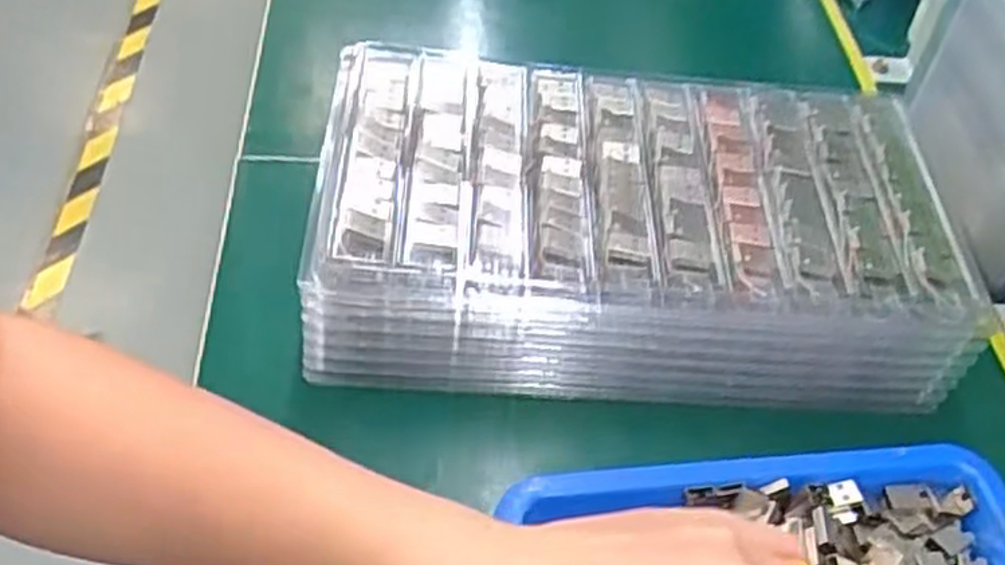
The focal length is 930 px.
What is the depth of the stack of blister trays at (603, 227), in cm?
45.1
